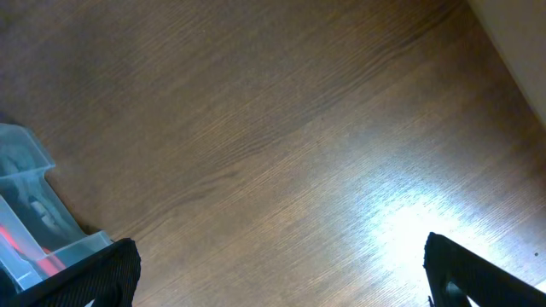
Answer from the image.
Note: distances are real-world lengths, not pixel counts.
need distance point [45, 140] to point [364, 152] 419mm
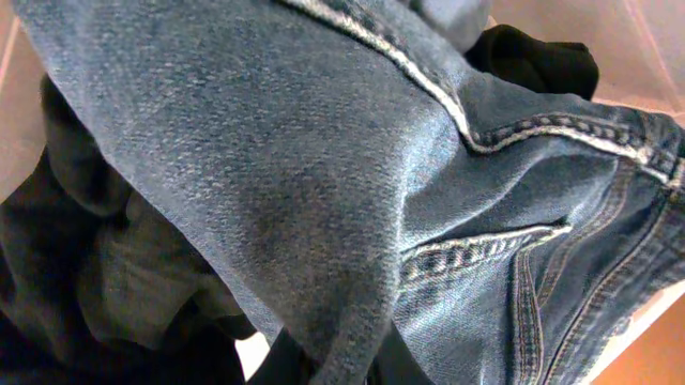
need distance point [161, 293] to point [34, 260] 46mm
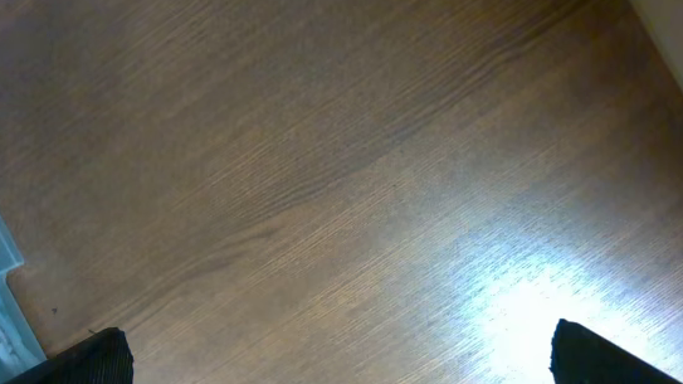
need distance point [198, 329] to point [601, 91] 426mm
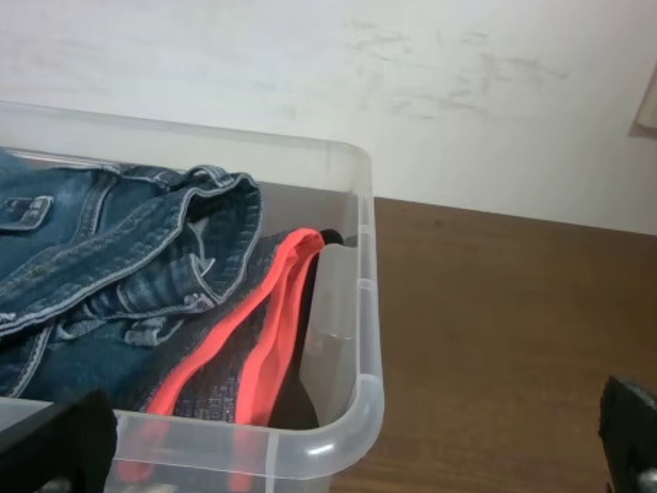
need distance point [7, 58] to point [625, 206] 814mm
